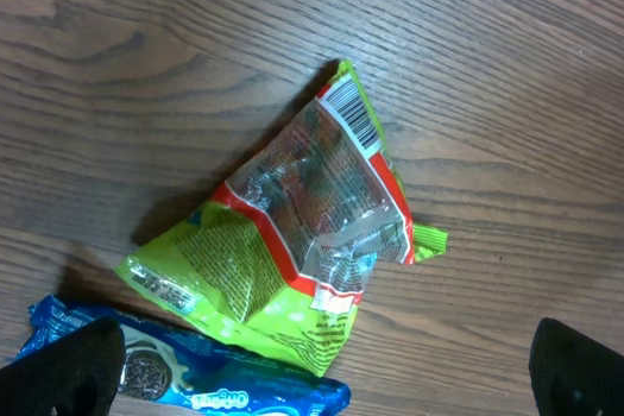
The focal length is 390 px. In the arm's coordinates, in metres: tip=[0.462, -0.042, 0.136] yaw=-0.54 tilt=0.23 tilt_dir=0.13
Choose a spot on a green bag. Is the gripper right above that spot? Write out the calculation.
Green bag: at (295, 237)
Spot straight below the gripper: (281, 204)
Gap right in the image ≈ 0.007 m
Gap up in the image ≈ -0.015 m
Image right, in the arm's axes = (cos(yaw), sin(yaw)) = (cos(-0.54), sin(-0.54)) = (0.858, -0.514)
Image up, in the arm's axes = (-sin(yaw), cos(yaw)) = (0.514, 0.858)
Move = gap right × image right + gap up × image up = 0.007 × (0.858, -0.514) + (-0.015) × (0.514, 0.858) = (-0.002, -0.016) m
New position = tip + move = (0.462, -0.042) + (-0.002, -0.016) = (0.460, -0.058) m
Length of the move = √((-0.002)² + (-0.016)²) = 0.016 m
Lined up (within 0.02 m)? 0.016 < 0.02, so yes
